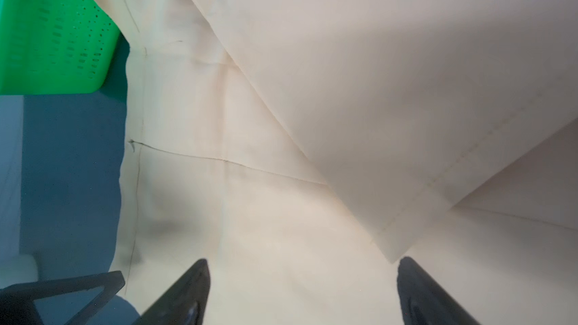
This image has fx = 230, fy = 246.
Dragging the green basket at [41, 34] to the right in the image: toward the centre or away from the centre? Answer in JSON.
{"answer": "toward the centre"}
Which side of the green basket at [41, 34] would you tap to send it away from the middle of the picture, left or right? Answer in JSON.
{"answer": "right"}
